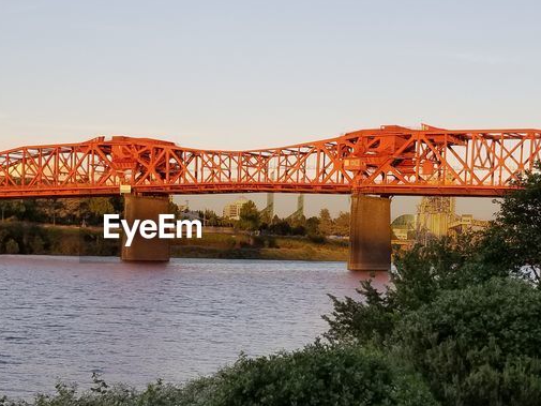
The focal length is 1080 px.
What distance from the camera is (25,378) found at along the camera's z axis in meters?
23.7

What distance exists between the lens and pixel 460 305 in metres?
11.6

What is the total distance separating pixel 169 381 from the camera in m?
22.1

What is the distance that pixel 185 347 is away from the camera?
32545mm

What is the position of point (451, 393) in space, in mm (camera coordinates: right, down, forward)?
(1589, 1674, 9454)

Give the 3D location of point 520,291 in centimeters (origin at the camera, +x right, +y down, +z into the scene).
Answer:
(275, 98, 1190)

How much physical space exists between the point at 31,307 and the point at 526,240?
32.8 meters

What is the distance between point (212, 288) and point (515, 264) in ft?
178

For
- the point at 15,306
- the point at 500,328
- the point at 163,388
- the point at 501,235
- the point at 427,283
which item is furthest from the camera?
the point at 15,306

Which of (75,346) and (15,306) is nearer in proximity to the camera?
(75,346)

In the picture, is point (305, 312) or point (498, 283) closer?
point (498, 283)

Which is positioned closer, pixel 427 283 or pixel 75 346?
pixel 427 283

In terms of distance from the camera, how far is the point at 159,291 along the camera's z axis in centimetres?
7087

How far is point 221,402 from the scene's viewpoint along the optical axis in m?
8.10

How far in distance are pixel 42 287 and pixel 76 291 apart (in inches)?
188

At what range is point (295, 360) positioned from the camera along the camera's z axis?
818 centimetres

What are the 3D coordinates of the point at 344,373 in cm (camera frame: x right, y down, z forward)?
(54, 125, 791)

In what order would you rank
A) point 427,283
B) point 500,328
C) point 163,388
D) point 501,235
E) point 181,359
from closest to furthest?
point 163,388
point 500,328
point 427,283
point 501,235
point 181,359

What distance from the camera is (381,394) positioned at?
7961 millimetres

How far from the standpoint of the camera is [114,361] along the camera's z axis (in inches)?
1092

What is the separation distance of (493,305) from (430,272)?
14.3 feet

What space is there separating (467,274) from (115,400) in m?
7.95

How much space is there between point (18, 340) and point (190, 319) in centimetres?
1237
